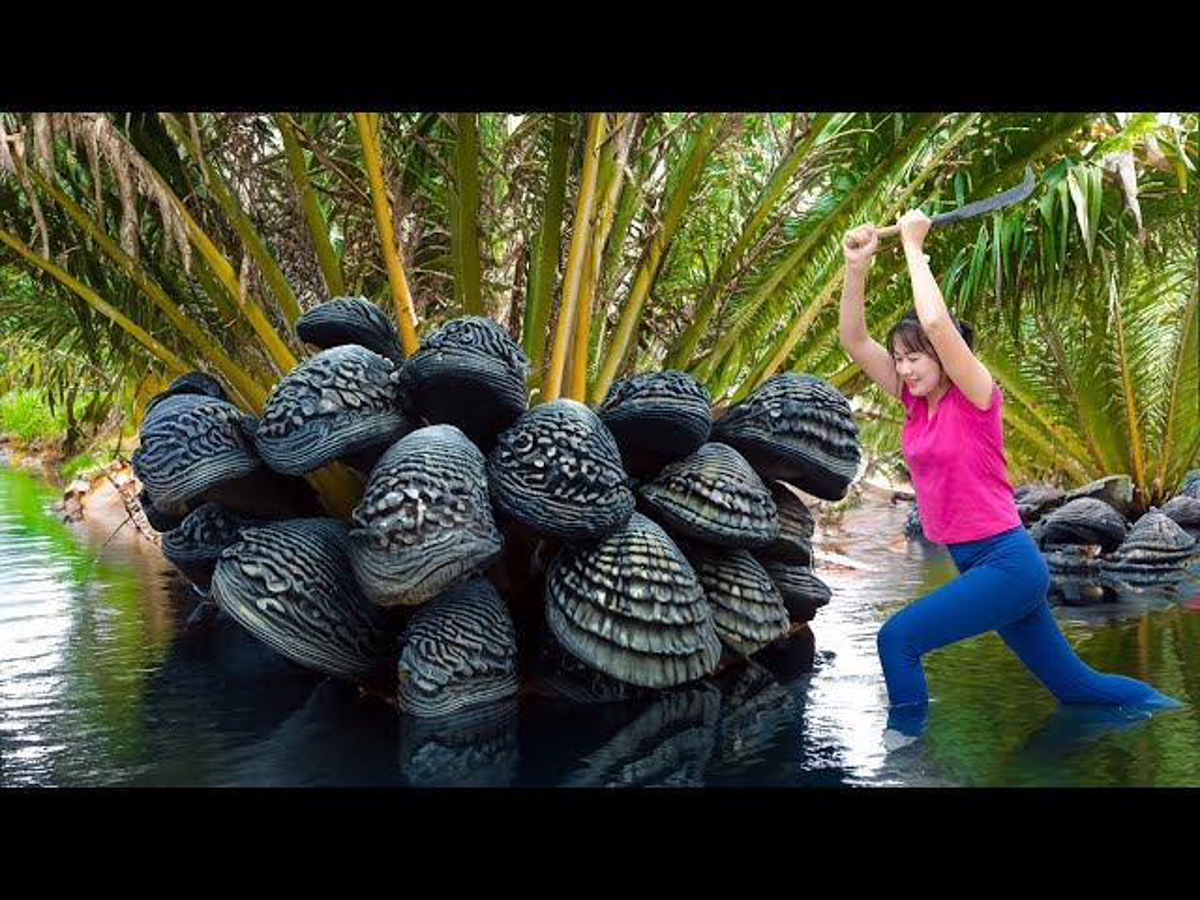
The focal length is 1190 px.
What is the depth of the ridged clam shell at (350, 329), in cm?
367.8
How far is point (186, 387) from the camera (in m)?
4.039
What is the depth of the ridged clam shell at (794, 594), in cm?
401.2
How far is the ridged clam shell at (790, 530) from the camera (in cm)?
402.3
